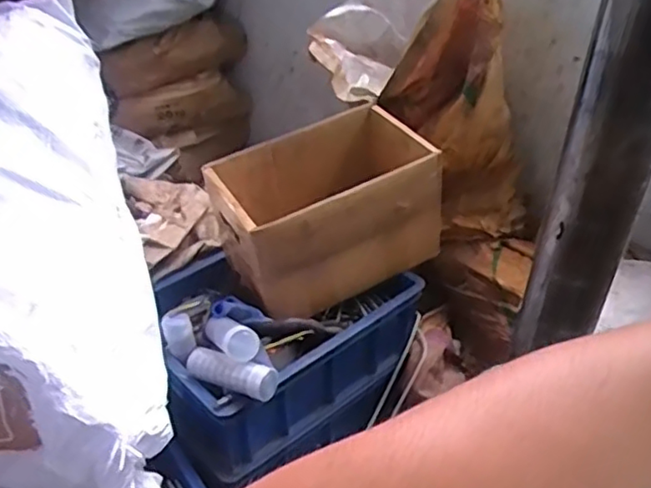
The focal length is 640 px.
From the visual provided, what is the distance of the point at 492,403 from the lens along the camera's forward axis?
0.246 m

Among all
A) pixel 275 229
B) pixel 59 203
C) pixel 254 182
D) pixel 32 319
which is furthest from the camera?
pixel 254 182

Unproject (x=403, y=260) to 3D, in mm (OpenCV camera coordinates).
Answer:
(127, 28, 1027)

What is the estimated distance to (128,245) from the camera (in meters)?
0.807

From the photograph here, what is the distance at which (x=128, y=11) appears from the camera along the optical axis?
1.483 m

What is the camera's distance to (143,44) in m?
1.529

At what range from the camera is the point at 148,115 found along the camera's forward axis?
1.634m

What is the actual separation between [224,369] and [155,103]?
3.226 ft

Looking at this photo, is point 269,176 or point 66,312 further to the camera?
point 269,176

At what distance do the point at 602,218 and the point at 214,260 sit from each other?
0.755 m

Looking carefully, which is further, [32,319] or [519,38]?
[519,38]

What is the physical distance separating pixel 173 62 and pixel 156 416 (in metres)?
1.156

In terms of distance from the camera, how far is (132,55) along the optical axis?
1.521 metres

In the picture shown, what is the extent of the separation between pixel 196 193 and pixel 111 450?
0.679 metres

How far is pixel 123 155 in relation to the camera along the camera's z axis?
58.52 inches

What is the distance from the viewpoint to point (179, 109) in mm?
1680

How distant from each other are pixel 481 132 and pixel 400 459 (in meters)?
0.940

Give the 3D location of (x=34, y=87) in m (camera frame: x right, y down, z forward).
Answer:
(-0.420, -0.226, 0.959)

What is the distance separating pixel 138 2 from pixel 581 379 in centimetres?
144.4

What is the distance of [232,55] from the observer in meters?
1.737

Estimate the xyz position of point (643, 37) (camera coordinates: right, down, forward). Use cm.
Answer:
(19.2, -12.4, 38.3)

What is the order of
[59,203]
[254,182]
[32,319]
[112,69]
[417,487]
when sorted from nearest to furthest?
[417,487]
[32,319]
[59,203]
[254,182]
[112,69]

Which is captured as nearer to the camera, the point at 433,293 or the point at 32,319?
the point at 32,319
